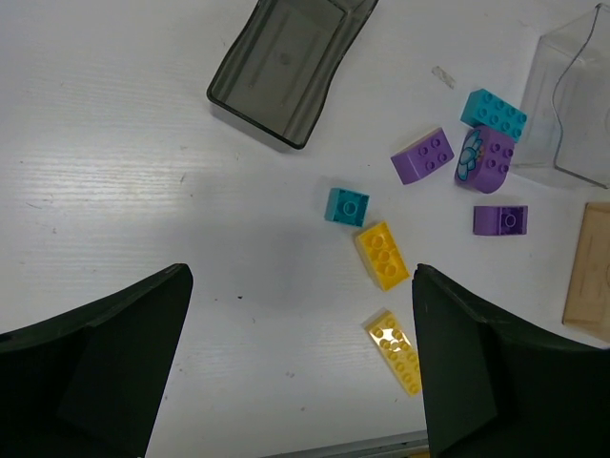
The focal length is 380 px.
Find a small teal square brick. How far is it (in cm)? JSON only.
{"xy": [346, 209], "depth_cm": 34.9}
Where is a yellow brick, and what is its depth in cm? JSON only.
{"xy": [379, 253], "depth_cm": 35.6}
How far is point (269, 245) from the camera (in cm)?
34.7
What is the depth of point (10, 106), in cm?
28.2
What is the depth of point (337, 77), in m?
0.350
